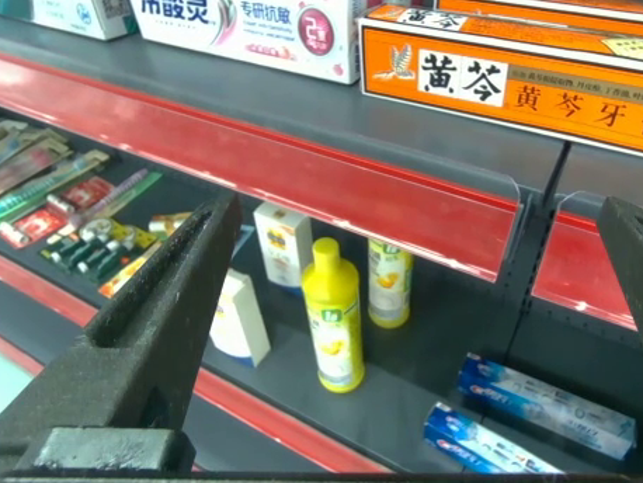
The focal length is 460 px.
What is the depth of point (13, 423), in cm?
6.6
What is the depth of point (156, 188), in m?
0.869
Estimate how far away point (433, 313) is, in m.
0.663
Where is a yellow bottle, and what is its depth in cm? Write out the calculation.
Position in the image: (332, 274)
Edge pixels: (310, 316), (360, 313)
Size in pixels = sqrt((360 - 310)^2 + (316 - 313)^2) = 50 px
Physical size: about 5.3 cm
Depth = focal length * physical size / size in pixels = 460 * 5.3 / 50 = 48.8 cm
